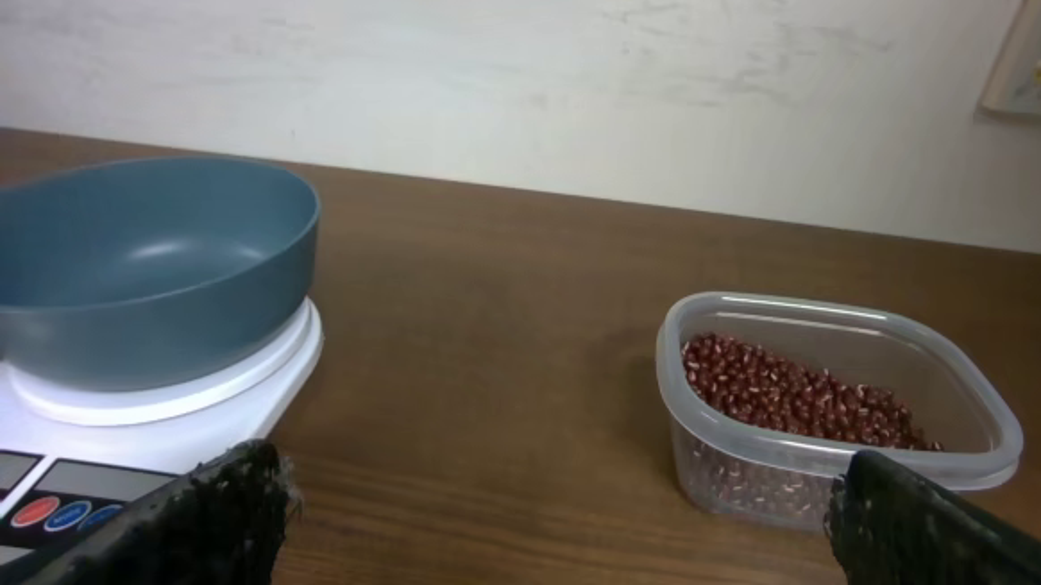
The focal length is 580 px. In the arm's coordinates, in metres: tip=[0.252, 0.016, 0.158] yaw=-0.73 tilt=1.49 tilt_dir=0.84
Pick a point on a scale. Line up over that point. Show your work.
Scale: pixel (97, 448)
Spot straight below the gripper: below the picture
Gap right in the picture ≈ -0.209 m
Gap up in the picture ≈ 0.124 m
Picture right, in the arm's axes = (cos(yaw), sin(yaw)) = (cos(-0.73), sin(-0.73)) = (0.745, -0.667)
Picture up, in the arm's axes = (-sin(yaw), cos(yaw)) = (0.667, 0.745)
Move = gap right · picture right + gap up · picture up = -0.209 · (0.745, -0.667) + 0.124 · (0.667, 0.745) = (-0.073, 0.232) m
Target = tip + move = (0.252, 0.016) + (-0.073, 0.232) = (0.179, 0.248) m
Distance to move = √((-0.073)² + 0.232²) = 0.243 m
Lined up to begin with (within 0.02 m)? 0.243 ≥ 0.02, so no
